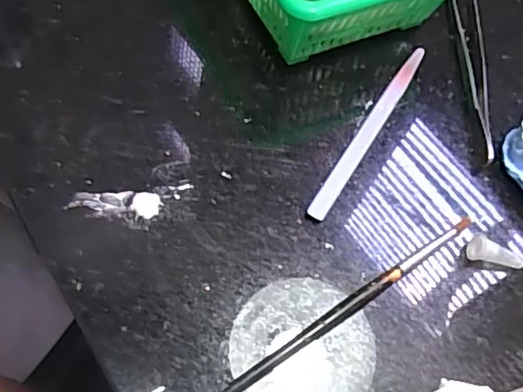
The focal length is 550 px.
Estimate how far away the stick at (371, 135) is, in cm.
29.9
